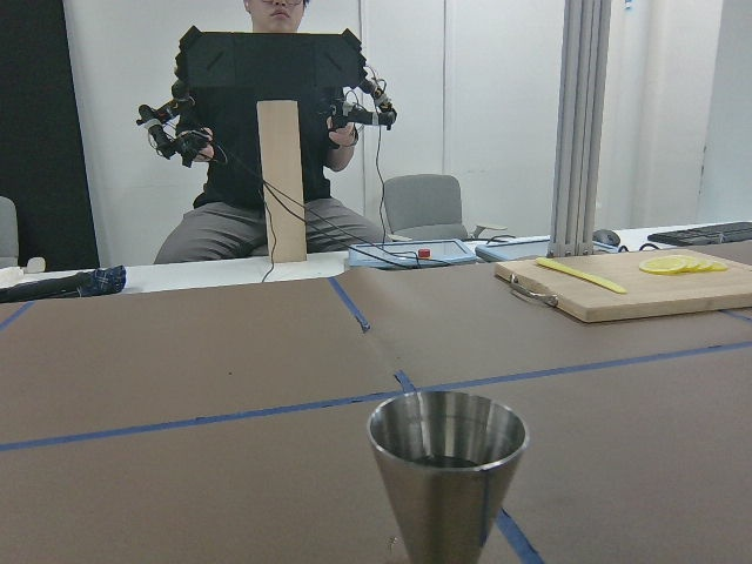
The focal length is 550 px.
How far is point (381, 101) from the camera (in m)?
1.43
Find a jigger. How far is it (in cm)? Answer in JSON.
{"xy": [448, 447], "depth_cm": 17.8}
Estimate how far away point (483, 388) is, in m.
0.45
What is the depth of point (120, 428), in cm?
40.1
